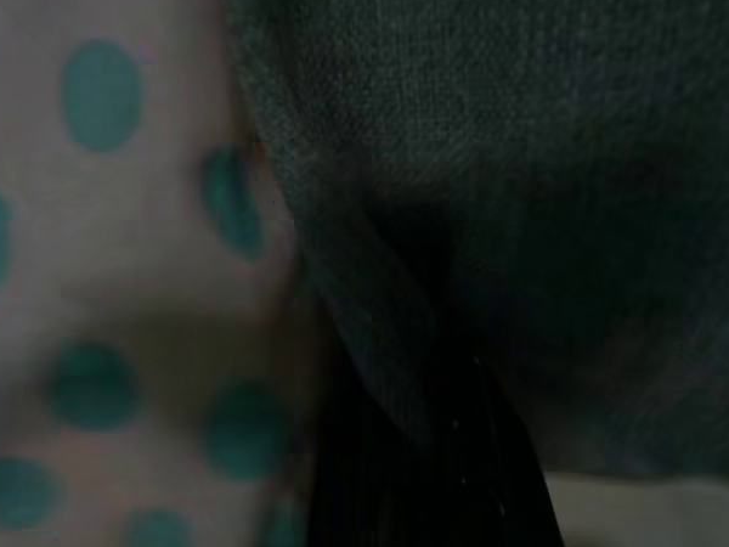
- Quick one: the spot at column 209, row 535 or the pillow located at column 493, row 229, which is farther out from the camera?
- Looks like the spot at column 209, row 535.
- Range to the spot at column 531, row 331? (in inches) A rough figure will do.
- Roughly 3 in from the viewpoint.
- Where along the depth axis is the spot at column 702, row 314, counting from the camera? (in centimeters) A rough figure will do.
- Roughly 6 cm from the viewpoint.
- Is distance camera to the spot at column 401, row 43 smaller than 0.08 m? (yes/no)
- Yes.
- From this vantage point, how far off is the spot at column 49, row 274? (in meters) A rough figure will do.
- It's about 0.08 m away.
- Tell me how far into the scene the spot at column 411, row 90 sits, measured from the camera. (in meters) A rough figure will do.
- Somewhere near 0.06 m.
